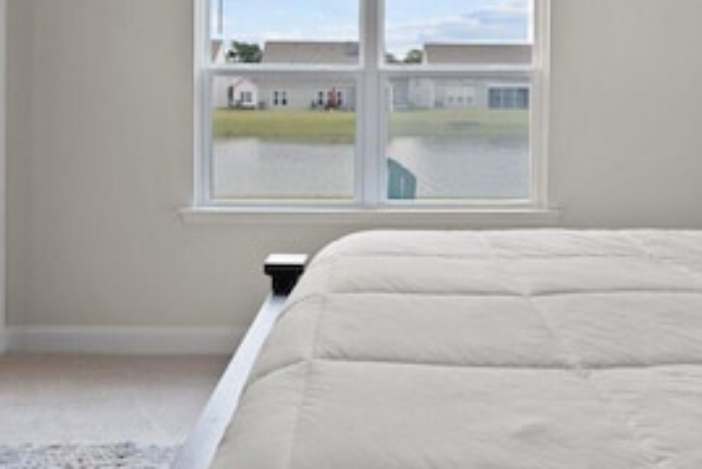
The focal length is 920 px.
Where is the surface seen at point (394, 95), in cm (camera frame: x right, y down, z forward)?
(22, -71, 462)

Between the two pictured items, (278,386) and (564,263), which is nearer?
(278,386)

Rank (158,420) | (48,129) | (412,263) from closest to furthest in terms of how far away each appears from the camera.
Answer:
(412,263) < (158,420) < (48,129)

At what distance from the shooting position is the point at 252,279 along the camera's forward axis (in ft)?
15.2

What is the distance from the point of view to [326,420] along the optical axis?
4.43 ft

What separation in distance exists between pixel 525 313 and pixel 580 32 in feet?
9.25

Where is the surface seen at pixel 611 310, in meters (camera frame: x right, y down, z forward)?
(0.54, 0.15, 1.95)

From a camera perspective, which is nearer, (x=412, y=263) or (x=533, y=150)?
(x=412, y=263)

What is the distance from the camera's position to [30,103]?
178 inches

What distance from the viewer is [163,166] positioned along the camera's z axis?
456 cm

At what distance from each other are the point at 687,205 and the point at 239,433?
12.0 ft

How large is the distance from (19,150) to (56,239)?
473 millimetres

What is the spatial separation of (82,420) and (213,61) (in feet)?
5.93

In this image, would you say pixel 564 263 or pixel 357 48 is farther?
pixel 357 48

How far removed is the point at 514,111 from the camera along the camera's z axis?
15.2 ft

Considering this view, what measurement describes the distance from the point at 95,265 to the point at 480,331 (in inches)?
127

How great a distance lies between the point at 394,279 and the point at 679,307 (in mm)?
665

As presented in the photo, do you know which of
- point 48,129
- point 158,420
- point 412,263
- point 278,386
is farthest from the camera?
point 48,129

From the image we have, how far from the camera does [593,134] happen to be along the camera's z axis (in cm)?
450

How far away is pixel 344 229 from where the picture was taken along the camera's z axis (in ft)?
15.1

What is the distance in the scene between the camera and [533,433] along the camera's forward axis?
4.27ft

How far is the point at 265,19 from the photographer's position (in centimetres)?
454

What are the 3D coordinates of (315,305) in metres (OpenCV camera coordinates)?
(-0.08, 0.15, 2.04)
